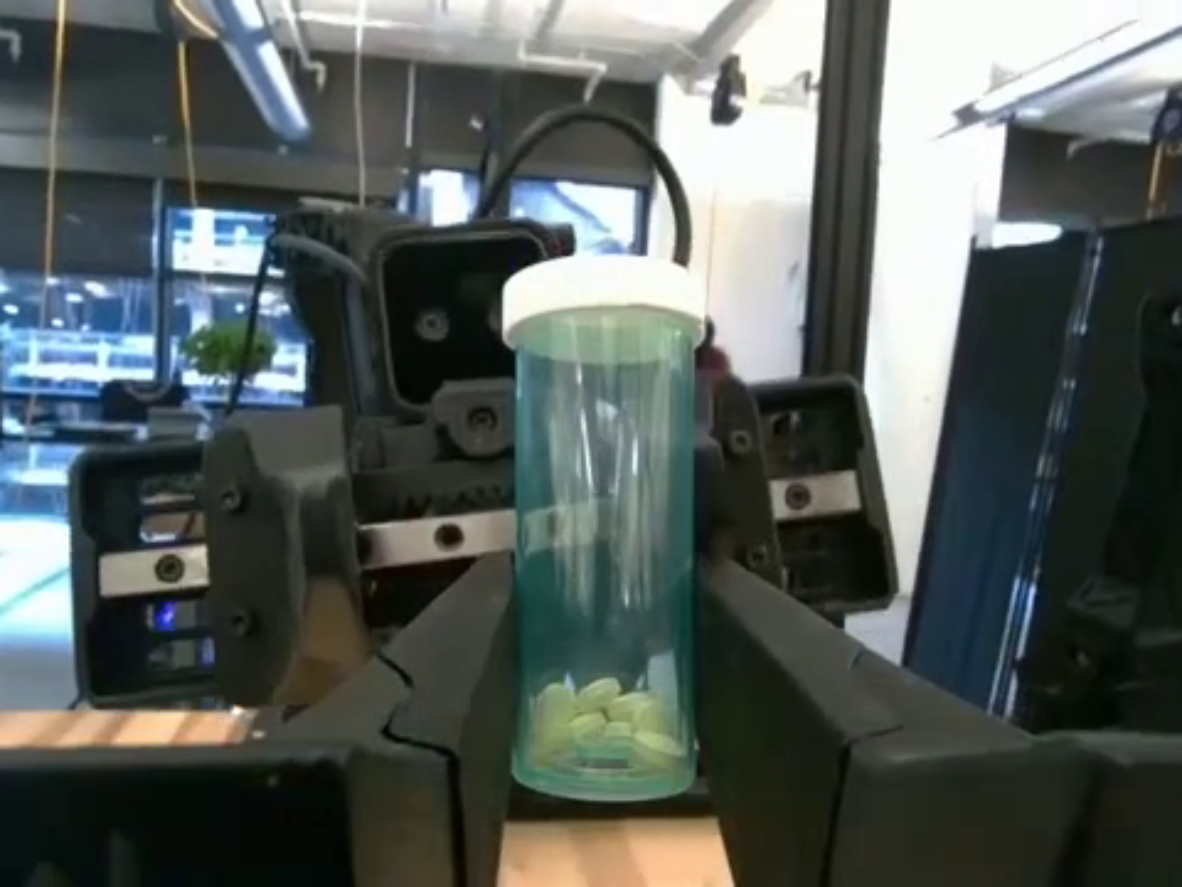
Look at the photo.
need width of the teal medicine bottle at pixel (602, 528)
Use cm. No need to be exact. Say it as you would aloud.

Two centimetres

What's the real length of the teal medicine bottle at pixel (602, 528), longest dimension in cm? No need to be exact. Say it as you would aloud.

Seven centimetres

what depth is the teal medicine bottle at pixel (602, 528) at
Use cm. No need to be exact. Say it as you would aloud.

Ten centimetres

